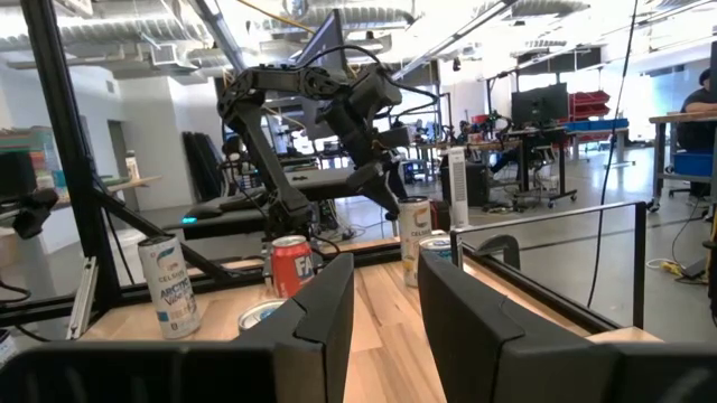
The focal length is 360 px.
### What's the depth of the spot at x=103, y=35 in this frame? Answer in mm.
3742 millimeters.

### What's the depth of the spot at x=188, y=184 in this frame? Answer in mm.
5464 millimeters.

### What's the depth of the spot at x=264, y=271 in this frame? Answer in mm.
740 millimeters.

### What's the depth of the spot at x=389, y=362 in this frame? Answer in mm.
445 millimeters.

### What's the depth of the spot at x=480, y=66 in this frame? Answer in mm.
5424 millimeters.

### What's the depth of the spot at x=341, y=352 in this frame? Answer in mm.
76 millimeters.

